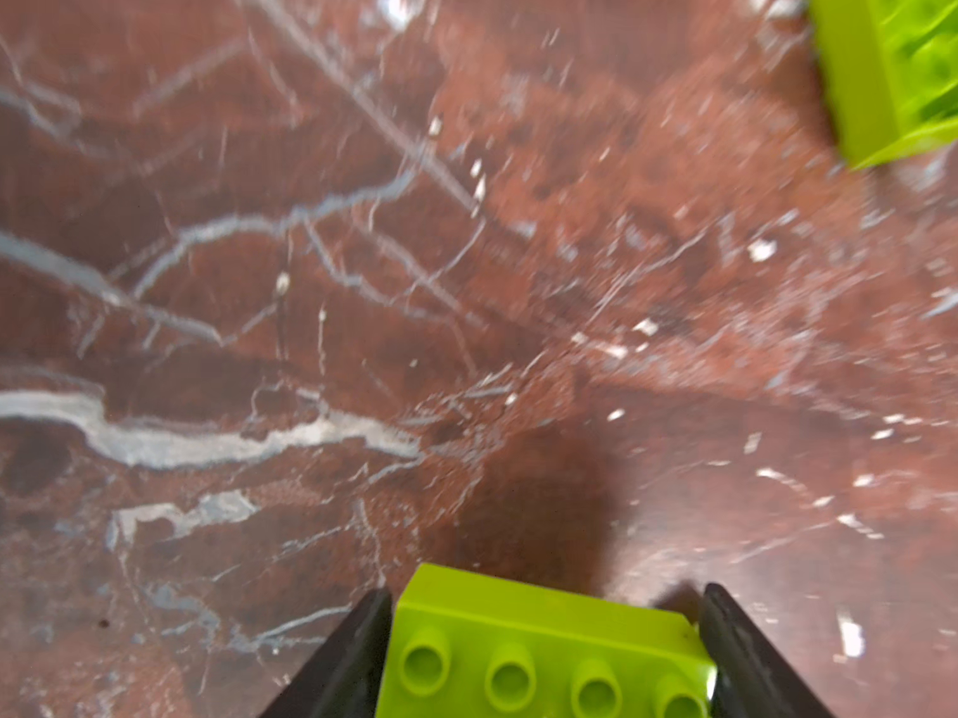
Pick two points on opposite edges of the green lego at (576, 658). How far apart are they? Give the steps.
True size ≈ 5.6 cm
Opposite edges: (386, 658), (709, 658)
Apparent size = 709 - 386 = 323 px
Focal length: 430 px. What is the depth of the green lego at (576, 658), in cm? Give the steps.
Depth = focal length * true size / apparent size = 430 * 5.6 / 323 = 7.5 cm
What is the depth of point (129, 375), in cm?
11.2
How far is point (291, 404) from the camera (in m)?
0.116
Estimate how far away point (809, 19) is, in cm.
13.2
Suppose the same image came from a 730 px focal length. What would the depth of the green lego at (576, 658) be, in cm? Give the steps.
Depth = focal length * true size / apparent size = 730 * 5.6 / 323 = 12.7 cm
